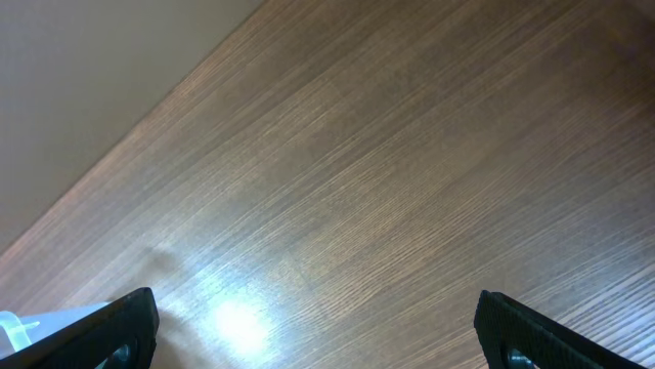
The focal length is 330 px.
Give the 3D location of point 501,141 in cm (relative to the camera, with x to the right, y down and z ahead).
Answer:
(19.3, -4.5, 35.8)

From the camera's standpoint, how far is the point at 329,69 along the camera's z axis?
41.6 cm

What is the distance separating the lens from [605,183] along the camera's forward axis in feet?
1.083

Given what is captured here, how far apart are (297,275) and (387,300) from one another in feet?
0.364

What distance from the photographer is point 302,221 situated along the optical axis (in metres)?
0.410

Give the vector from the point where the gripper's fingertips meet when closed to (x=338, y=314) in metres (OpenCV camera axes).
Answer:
(0.017, 0.119, 0.296)

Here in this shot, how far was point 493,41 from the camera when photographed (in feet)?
1.206

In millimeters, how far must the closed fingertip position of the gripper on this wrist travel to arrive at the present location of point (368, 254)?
300

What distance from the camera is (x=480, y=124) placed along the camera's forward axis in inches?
14.36

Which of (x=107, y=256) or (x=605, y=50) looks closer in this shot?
(x=605, y=50)

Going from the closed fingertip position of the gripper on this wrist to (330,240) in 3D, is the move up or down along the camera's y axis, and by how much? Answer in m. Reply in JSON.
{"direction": "down", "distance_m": 0.033}

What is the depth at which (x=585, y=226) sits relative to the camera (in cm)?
33.2

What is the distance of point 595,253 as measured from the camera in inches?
12.92

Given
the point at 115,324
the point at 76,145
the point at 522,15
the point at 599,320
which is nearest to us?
the point at 115,324

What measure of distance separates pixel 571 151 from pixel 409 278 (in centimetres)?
21.5

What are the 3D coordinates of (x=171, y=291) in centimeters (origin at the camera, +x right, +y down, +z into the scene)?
(-20.9, 14.8, 45.2)

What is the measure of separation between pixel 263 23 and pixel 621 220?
1.537 ft

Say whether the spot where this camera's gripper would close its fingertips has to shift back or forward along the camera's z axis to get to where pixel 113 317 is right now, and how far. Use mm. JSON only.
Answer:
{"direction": "back", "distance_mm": 22}

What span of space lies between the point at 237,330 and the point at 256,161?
0.714 ft

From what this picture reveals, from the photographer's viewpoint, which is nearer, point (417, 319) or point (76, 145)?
point (417, 319)

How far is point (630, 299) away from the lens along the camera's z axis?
0.318 m

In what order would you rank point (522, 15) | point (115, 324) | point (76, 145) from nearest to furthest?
1. point (115, 324)
2. point (522, 15)
3. point (76, 145)

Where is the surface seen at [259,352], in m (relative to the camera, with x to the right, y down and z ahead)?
(-0.081, 0.210, 0.412)

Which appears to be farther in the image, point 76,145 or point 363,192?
point 76,145

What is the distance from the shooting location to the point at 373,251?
385 mm

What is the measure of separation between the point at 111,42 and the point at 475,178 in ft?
1.412

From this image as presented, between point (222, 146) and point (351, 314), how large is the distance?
27.1 cm
